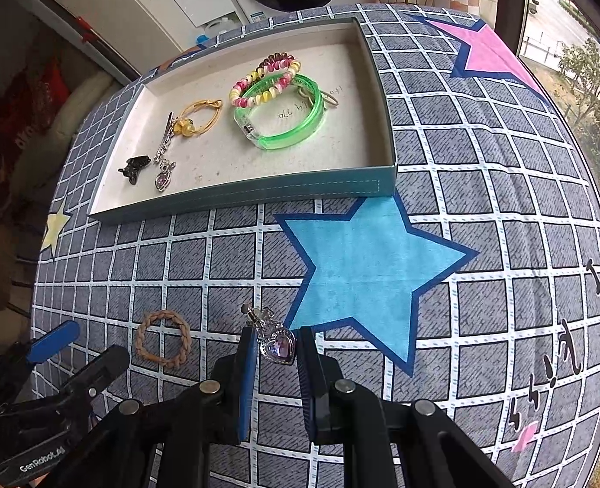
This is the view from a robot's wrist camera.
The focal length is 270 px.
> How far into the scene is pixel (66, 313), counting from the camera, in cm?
23.7
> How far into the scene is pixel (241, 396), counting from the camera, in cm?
6.7
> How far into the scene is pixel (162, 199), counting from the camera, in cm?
18.5
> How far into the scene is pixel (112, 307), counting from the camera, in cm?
21.2
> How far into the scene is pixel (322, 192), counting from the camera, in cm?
17.6
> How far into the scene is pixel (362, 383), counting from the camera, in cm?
14.3
